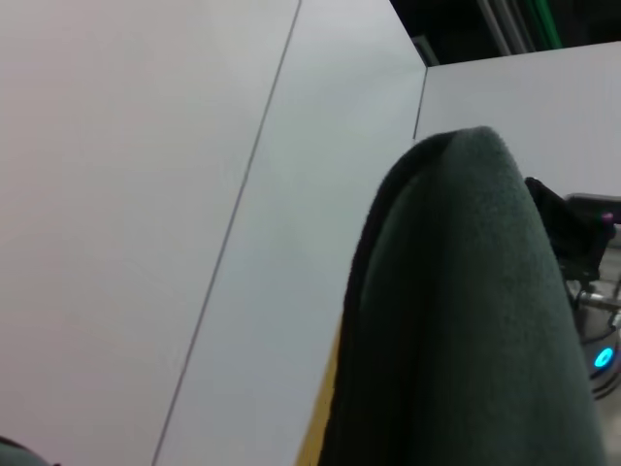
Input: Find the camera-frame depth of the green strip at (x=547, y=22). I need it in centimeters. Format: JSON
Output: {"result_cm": 197.3}
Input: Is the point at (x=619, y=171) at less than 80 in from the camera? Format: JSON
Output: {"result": true}
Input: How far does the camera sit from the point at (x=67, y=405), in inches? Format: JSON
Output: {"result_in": 19.1}
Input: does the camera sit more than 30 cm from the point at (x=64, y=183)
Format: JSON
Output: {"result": true}
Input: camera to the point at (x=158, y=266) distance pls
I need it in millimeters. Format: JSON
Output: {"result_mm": 568}
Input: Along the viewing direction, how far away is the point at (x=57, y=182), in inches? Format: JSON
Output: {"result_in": 19.2}
